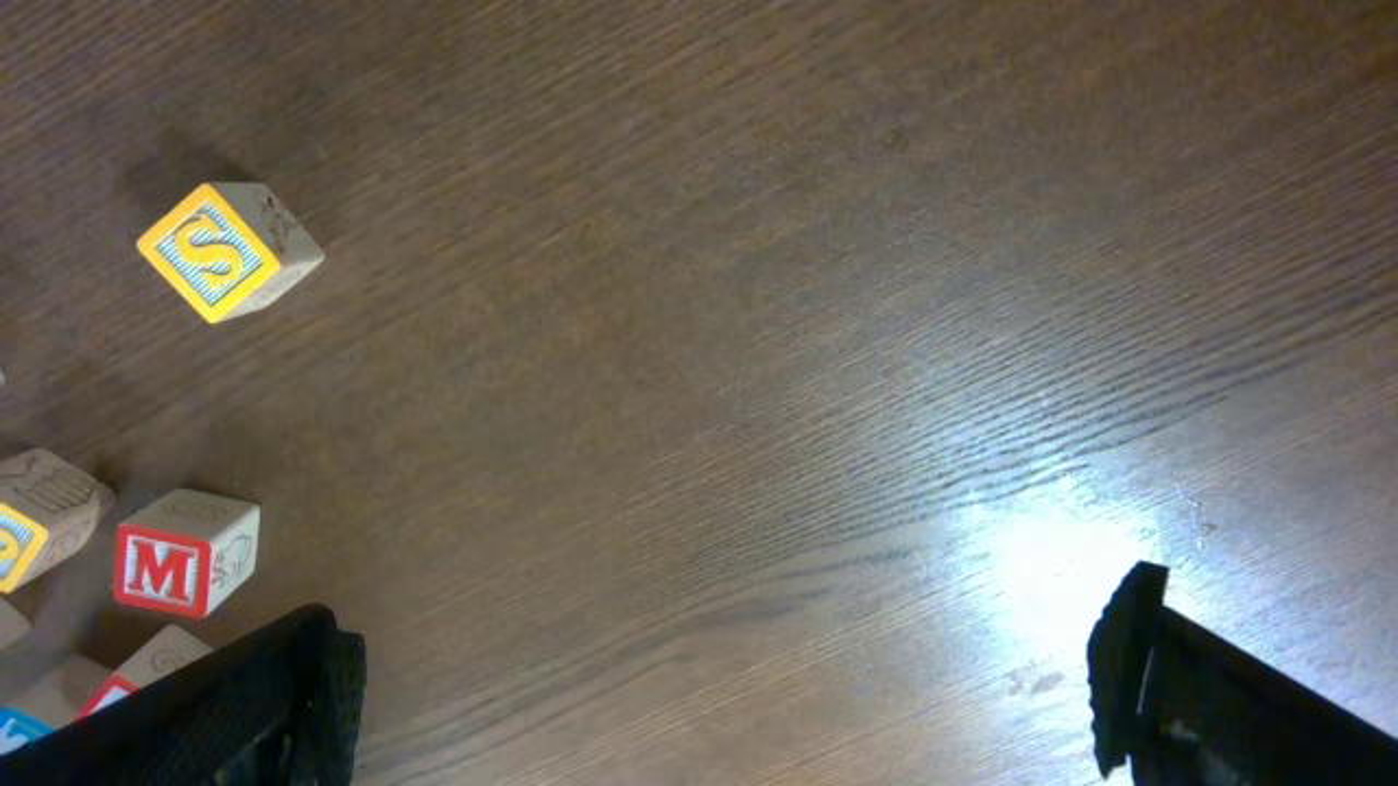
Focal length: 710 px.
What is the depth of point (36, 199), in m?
0.227
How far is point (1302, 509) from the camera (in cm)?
28.3
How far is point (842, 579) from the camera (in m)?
0.281
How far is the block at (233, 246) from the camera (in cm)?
21.2
